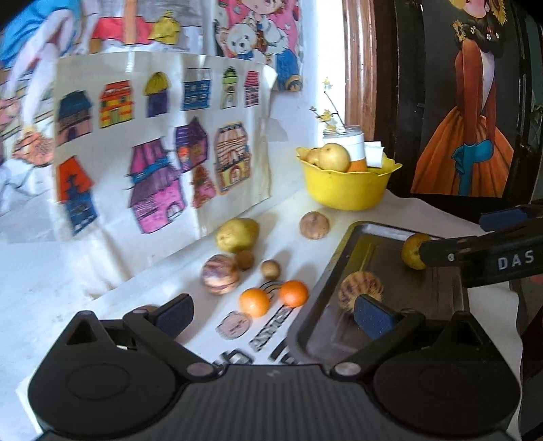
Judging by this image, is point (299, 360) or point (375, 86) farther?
point (375, 86)

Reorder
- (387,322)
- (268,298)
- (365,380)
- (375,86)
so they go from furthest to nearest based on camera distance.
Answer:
(375,86) → (268,298) → (387,322) → (365,380)

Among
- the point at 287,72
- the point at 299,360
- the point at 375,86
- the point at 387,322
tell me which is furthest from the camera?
the point at 375,86

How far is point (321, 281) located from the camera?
31.0cm

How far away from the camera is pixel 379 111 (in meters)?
0.53

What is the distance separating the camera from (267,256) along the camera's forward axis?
0.38 metres

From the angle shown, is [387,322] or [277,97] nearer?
[387,322]

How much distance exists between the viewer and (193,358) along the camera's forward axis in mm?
65

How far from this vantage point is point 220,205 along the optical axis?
381mm

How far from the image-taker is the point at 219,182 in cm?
36.6

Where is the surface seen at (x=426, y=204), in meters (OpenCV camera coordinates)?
(0.360, -0.071, 0.515)

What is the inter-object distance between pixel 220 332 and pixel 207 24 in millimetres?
401

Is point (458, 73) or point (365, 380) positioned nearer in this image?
point (365, 380)

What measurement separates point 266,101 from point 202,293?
33.2 centimetres

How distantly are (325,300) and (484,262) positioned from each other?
208 millimetres

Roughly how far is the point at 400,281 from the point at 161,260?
1.071ft

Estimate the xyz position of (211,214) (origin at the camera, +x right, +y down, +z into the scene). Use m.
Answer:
(-0.094, -0.030, 0.368)

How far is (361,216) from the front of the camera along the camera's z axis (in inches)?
18.61

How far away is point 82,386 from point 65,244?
0.788 ft

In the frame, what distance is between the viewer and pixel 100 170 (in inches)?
8.48

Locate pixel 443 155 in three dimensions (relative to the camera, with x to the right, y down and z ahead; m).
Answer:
(0.606, -0.284, 0.719)

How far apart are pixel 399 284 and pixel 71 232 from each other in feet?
1.35

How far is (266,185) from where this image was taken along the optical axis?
1.579 ft
